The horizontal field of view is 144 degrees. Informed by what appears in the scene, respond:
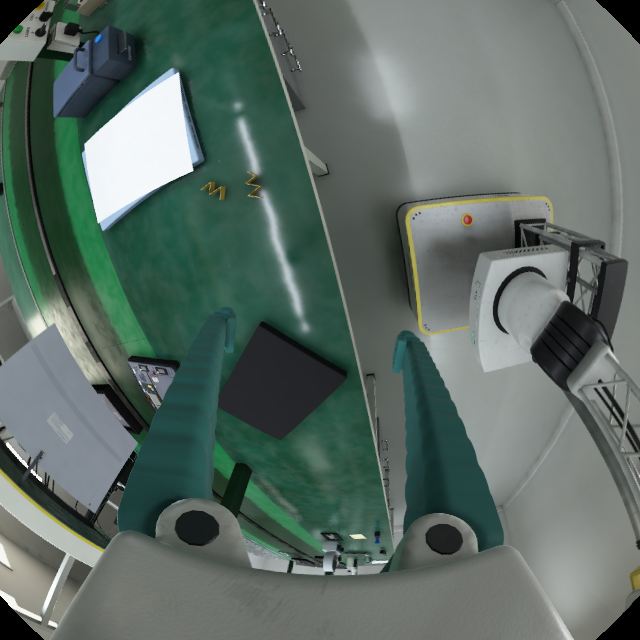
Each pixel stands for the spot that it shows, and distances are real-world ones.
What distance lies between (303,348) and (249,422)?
0.943 feet

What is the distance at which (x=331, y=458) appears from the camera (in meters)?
0.672

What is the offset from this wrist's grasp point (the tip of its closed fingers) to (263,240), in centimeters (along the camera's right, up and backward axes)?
(-8.8, 15.2, -9.4)

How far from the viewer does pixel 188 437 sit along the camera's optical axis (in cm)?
7.0

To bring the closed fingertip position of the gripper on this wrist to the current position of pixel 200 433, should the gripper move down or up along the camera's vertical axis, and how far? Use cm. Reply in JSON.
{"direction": "down", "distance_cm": 1.7}

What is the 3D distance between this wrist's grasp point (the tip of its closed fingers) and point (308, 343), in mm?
182

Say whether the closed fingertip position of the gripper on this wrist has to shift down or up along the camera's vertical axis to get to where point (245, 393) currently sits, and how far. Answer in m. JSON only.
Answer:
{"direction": "down", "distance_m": 0.147}

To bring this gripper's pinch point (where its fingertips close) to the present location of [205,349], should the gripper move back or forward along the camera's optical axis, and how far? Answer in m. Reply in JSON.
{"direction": "back", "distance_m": 0.148}

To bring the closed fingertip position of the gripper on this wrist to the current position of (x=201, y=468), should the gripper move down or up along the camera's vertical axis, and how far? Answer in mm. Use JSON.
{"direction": "down", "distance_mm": 22}

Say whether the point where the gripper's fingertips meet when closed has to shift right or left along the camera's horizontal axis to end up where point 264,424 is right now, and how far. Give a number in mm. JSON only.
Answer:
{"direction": "left", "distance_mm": 135}

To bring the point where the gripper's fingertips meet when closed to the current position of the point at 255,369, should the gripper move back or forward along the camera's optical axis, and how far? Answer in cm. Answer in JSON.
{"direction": "forward", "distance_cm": 20.5}

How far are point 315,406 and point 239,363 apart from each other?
189 mm

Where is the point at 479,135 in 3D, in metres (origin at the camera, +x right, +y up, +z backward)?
(0.715, 0.827, -0.768)

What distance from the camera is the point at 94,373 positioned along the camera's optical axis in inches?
27.57

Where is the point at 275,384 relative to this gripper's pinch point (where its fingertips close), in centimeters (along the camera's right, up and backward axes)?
(-8.9, -11.5, -21.7)

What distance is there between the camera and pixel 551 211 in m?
0.637

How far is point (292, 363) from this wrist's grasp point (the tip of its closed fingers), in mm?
199

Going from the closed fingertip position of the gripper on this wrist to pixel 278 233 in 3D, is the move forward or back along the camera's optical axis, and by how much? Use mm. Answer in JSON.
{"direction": "forward", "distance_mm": 86}

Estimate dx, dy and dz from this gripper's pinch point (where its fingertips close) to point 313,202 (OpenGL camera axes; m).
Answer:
(-0.005, 0.200, -0.056)
